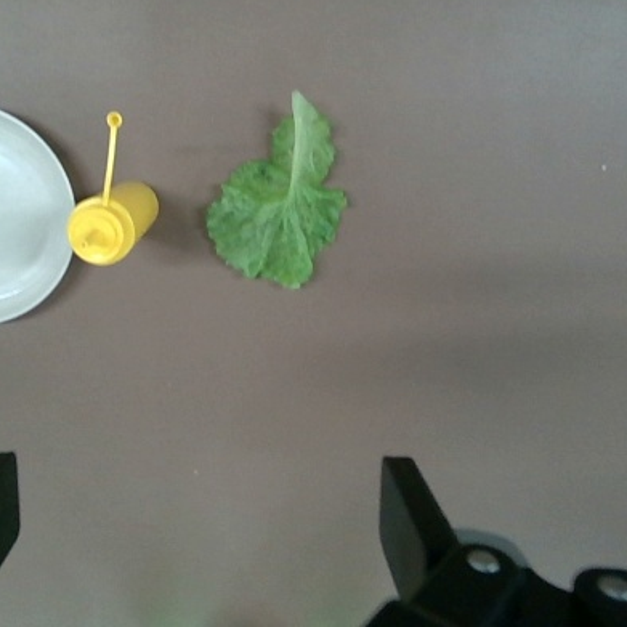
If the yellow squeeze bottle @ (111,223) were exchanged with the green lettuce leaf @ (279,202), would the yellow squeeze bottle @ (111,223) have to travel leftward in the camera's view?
no
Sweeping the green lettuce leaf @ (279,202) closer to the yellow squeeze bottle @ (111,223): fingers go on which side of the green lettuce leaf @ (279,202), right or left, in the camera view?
right
